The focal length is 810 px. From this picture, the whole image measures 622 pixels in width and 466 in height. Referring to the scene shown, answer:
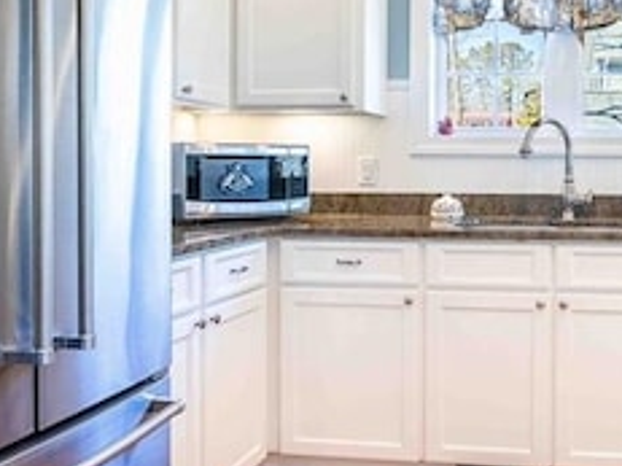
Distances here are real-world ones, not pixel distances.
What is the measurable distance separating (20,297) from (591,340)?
178 centimetres

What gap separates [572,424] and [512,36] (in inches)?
61.8

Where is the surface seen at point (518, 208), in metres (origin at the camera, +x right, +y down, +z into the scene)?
(0.83, -0.09, 3.14)

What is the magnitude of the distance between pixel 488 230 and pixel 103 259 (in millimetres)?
1410

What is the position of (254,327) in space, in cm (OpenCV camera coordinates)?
(-16, 30, 278)

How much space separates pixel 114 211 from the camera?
1.62 metres

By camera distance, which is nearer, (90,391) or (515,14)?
(90,391)

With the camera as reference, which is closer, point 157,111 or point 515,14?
point 157,111

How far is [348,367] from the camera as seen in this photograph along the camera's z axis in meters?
2.83

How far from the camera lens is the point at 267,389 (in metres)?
2.89

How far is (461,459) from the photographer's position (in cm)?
273

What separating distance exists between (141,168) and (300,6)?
161cm

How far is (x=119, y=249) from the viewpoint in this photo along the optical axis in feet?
5.40

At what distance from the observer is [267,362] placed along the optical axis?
2.88 metres

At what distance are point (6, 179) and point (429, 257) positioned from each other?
5.18ft

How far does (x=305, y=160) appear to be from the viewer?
317cm

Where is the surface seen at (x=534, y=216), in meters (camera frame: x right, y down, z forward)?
(0.89, -0.06, 3.10)

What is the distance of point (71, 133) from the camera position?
1489mm

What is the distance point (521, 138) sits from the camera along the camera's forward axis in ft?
10.4

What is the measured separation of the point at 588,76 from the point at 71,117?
225 cm
